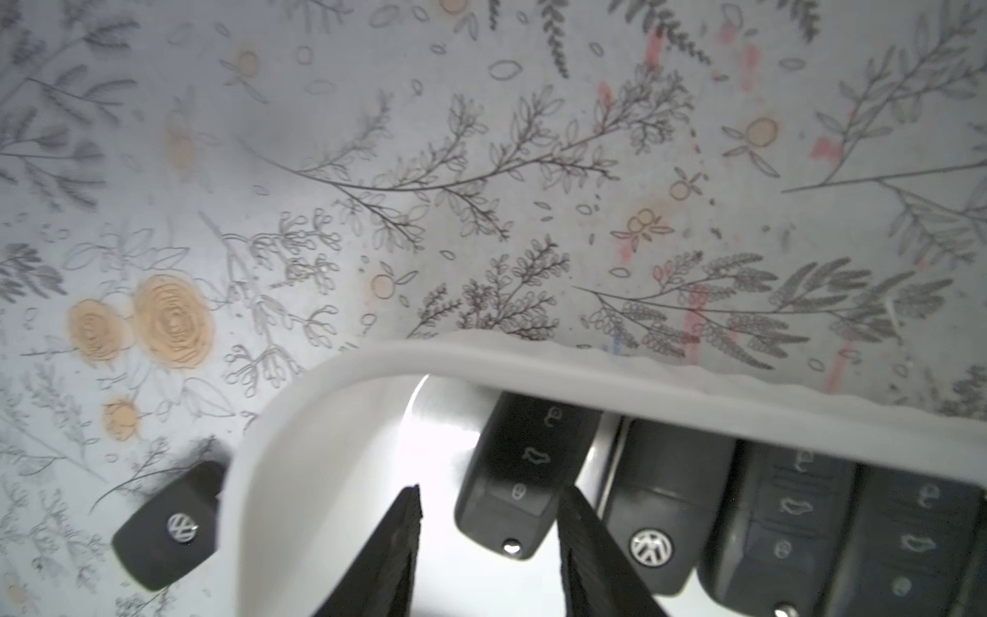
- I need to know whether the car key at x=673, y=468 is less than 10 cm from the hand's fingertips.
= Yes.
